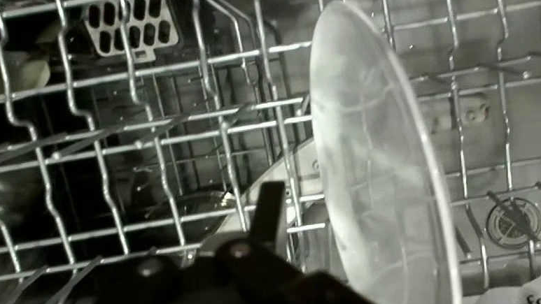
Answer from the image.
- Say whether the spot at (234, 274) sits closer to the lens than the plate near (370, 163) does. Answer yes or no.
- Yes
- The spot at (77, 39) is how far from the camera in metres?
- Maybe 0.579 meters.
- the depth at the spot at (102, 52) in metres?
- The camera is 0.562 meters from the spot at (102, 52).
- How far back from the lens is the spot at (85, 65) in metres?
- Maybe 0.577 meters.
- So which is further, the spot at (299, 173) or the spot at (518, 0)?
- The spot at (518, 0) lies farther out.
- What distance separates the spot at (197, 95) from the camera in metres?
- Somewhere near 0.781 meters.
